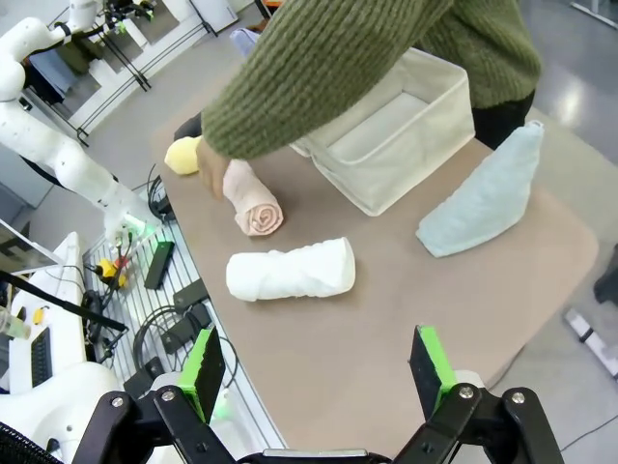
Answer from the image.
Prompt: how far away is pixel <164, 128> from the camera in this shot
(Unit: centimeters)
Response: Roughly 109.0 centimetres.

Prompt: distance from pixel <42, 249> to pixel <95, 101>? (Unit: centimeters)
Response: Roughly 356.4 centimetres.

Prompt: In this image, is pixel <530, 381> over 270 centimetres away from the camera?
Response: No.

Prompt: Determine the additional camera distance of pixel <88, 70> over pixel <341, 281>. (Unit: centimeters)
Response: Roughly 261.8 centimetres.

Prompt: Pixel <42, 249> is how far from the camera? (Unit: centimeters)
Response: Roughly 87.6 centimetres.

Prompt: distance from camera to pixel <338, 152>? (Unit: centimeters)
Response: Roughly 72.0 centimetres.

